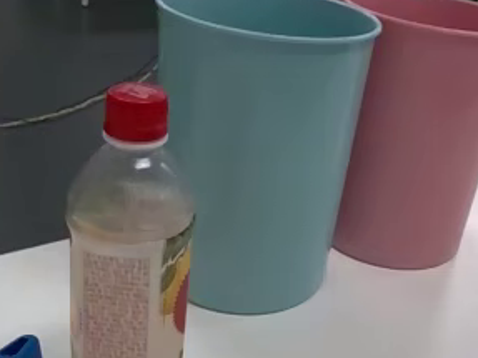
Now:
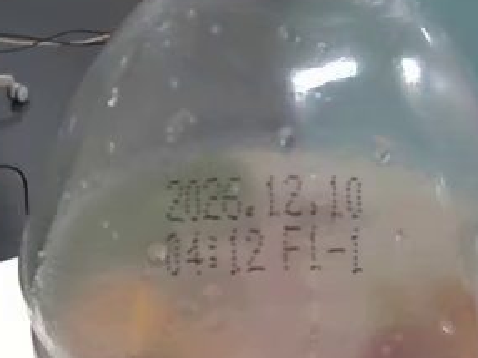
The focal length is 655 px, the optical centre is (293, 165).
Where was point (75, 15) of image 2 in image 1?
out of view
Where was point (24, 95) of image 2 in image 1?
out of view
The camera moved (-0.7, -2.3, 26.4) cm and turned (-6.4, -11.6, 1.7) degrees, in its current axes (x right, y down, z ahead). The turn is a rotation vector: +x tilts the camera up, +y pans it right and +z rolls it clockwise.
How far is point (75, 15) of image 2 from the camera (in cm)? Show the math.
Same point in image 1: out of view, so can't triangulate
Depth by eye ≈ 294.2 cm
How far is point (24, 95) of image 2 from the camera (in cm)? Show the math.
Same point in image 1: out of view, so can't triangulate
Depth by eye ≈ 219.5 cm
